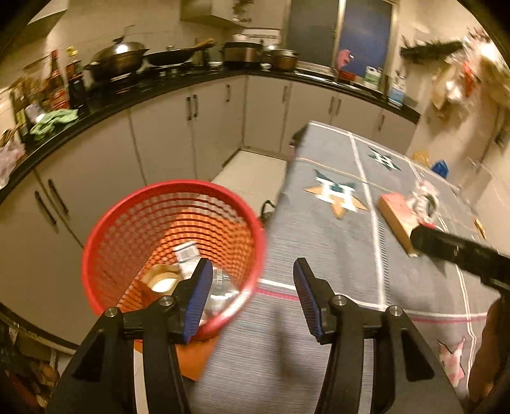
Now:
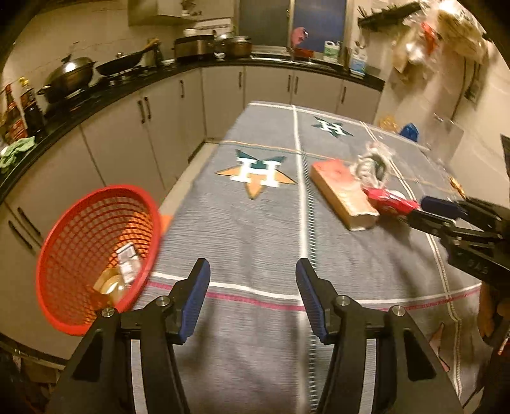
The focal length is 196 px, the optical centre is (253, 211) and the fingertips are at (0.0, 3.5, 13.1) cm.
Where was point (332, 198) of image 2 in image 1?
[397, 228]
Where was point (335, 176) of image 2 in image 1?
[399, 209]
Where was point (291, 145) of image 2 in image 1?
[357, 172]
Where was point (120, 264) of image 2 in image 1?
[179, 262]
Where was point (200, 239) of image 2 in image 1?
[302, 250]
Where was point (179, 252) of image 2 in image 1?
[284, 261]
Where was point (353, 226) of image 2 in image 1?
[410, 252]
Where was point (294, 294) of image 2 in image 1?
[376, 303]
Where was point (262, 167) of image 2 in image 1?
[339, 190]
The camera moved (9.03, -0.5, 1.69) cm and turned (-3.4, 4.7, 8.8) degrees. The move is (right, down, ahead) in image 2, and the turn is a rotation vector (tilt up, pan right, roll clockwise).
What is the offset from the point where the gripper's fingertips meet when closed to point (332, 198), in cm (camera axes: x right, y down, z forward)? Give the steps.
Same point in image 1: (397, 228)
Lens distortion: too large to triangulate
Depth by eye ≈ 21.9 cm
Right of the camera ≈ 9.4 cm
Down from the camera ≈ -1.5 cm
From the fingertips = (right, down, depth) − fingertips = (9.4, -1.5, 21.9) − (0.0, 3.5, 13.1) = (9.4, -5.0, 8.8) cm
Between the fingers? no
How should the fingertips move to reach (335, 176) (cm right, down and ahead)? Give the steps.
Same point in image 1: (399, 209)
Lens distortion: too large to triangulate
Depth by eye ≈ 23.4 cm
Right of the camera ≈ 10.6 cm
Down from the camera ≈ -4.5 cm
From the fingertips = (right, down, depth) − fingertips = (10.6, -4.5, 23.4) − (0.0, 3.5, 13.1) = (10.6, -8.0, 10.3) cm
Between the fingers? no
